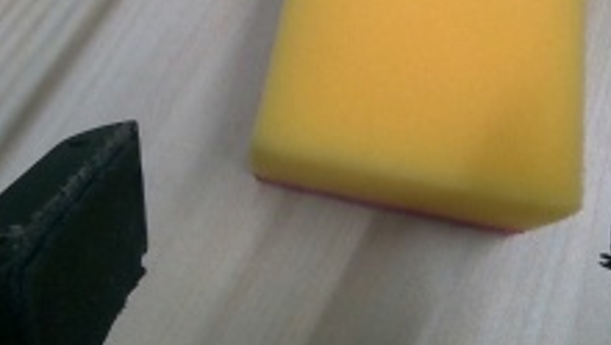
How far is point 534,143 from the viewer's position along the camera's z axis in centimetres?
12.8

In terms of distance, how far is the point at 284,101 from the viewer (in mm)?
127

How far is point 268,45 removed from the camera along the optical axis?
16.0 centimetres

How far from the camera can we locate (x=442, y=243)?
151 millimetres

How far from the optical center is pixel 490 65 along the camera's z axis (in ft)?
0.432

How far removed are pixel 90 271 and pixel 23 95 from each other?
3.57 inches

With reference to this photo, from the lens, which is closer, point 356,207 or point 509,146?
point 509,146

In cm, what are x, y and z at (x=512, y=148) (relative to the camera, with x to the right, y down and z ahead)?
(4.4, -0.5, 12.8)

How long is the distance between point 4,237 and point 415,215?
10.4 cm

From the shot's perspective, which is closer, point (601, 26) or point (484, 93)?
point (484, 93)

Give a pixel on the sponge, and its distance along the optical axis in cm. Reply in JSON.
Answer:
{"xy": [429, 1], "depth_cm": 13.4}

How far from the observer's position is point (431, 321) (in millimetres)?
147

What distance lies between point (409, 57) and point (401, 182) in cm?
2.8

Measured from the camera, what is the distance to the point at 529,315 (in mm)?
149

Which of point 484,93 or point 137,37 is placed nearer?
point 484,93

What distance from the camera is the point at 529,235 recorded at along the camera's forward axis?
0.504ft

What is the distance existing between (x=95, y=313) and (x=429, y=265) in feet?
0.295

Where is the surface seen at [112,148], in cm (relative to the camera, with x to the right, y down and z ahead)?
(-2.7, -0.3, 8.6)
